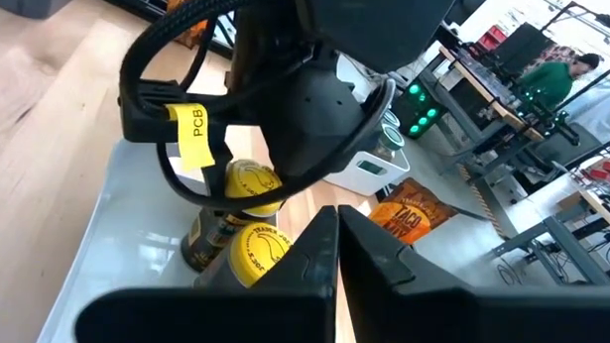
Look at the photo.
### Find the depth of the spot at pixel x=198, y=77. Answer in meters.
I'd say 0.496 meters.

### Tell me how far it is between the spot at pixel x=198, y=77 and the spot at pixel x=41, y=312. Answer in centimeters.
Roughly 37.2 centimeters.

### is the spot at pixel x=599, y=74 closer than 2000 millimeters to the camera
No

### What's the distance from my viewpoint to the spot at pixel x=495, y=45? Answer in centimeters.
The camera is 371.3 centimeters from the spot at pixel x=495, y=45.

